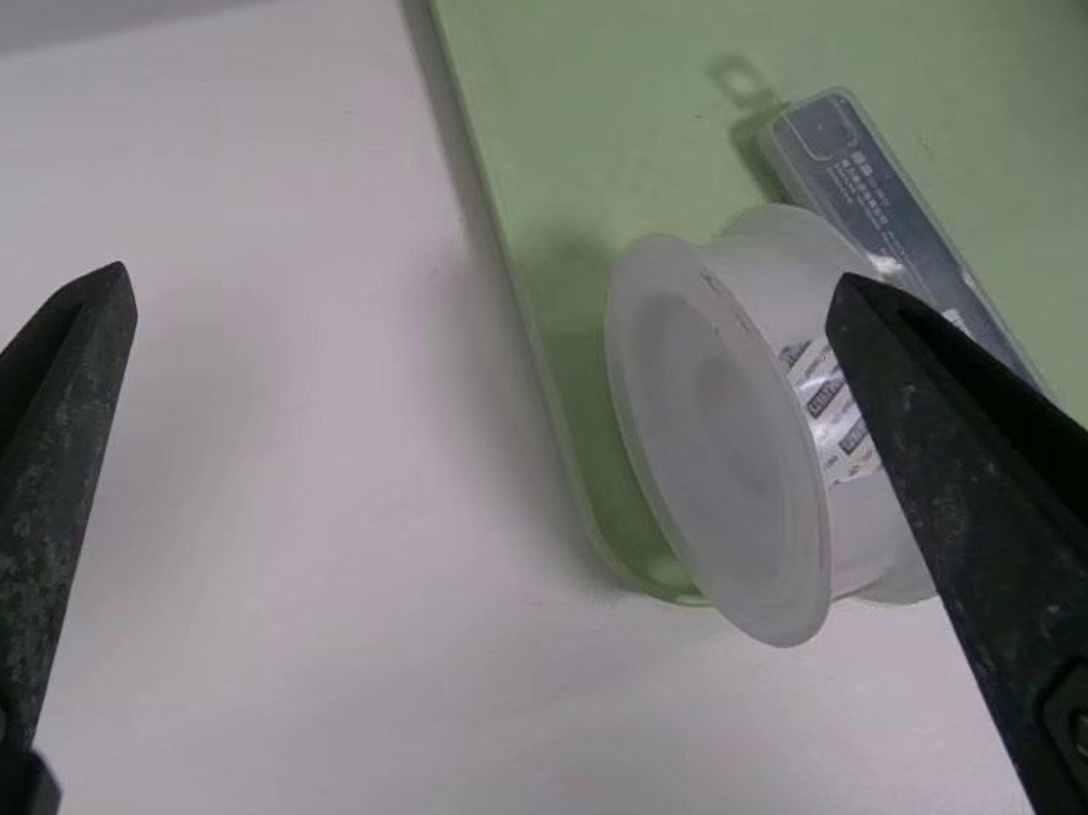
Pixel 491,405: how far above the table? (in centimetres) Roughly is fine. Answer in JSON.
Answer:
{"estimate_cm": 0}
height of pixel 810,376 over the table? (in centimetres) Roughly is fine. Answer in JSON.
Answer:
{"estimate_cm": 10}
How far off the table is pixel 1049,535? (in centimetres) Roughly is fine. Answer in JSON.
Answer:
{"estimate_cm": 21}
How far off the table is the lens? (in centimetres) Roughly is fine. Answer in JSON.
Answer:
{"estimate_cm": 28}
